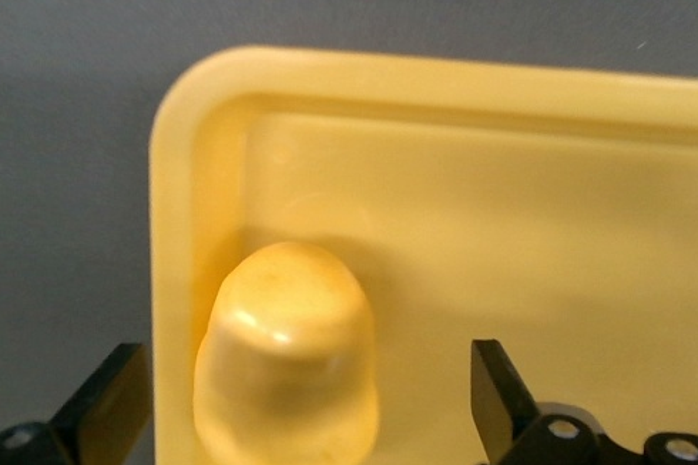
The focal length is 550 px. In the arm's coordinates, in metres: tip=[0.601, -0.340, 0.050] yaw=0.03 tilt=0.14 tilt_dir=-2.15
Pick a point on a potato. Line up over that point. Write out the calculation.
Potato: pixel (289, 368)
Going straight down, the gripper lands at: (313, 369)
Offset right in the picture: about -0.007 m
Offset up in the picture: about 0.000 m
Picture right, in the arm's axes = (cos(yaw), sin(yaw)) = (cos(0.03), sin(0.03)) = (1.000, 0.030)
Picture up, in the arm's axes = (-sin(yaw), cos(yaw)) = (-0.030, 1.000)
Move = offset right * picture right + offset up * picture up = -0.007 * (1.000, 0.030) + 0.000 * (-0.030, 1.000) = (-0.007, 0.000) m
New position = tip + move = (0.601, -0.340) + (-0.007, 0.000) = (0.594, -0.340) m
Distance to move = sqrt((-0.007)^2 + 0.000^2) = 0.007 m
Lined up to begin with (within 0.02 m)? 0.007 < 0.02, so yes
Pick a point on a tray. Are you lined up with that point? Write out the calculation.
Tray: pixel (527, 207)
Going straight down, the gripper lands at: (313, 369)
Offset right in the picture: about 0.073 m
Offset up in the picture: about 0.038 m
Picture right, in the arm's axes = (cos(yaw), sin(yaw)) = (cos(0.03), sin(0.03)) = (1.000, 0.030)
Picture up, in the arm's axes = (-sin(yaw), cos(yaw)) = (-0.030, 1.000)
Move = offset right * picture right + offset up * picture up = 0.073 * (1.000, 0.030) + 0.038 * (-0.030, 1.000) = (0.072, 0.040) m
New position = tip + move = (0.601, -0.340) + (0.072, 0.040) = (0.673, -0.300) m
Distance to move = sqrt(0.072^2 + 0.040^2) = 0.082 m
Lined up (within 0.02 m)? 0.082 >= 0.02, so no
